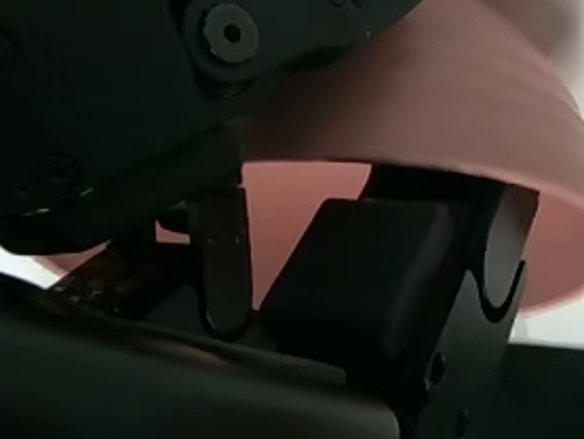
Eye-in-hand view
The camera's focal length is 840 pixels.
- Depth of pixel (580, 368) from the viewer? Tell me briefly.
- 72.5 cm from the camera.
- Quick one: depth of pixel (517, 402)? Tell me briefly.
- Somewhere near 73.2 cm.
- Estimate the camera's range to pixel (426, 85). Answer in a sentence.
- The camera is 12.4 cm from pixel (426, 85).
- Camera-to-pixel (483, 201) range? Answer in a sentence.
- The camera is 12.2 cm from pixel (483, 201).
- Estimate how far from the lens pixel (412, 41) is. Tell me briefly.
- Approximately 12.9 cm.
- Could you figure out which of pixel (443, 134) and pixel (123, 123) is farther away? Answer in a sentence.
- My answer is pixel (443, 134).
- What is the true 3D distance from pixel (123, 123) to pixel (443, 134)? Tell me briefly.
- About 5.0 cm.
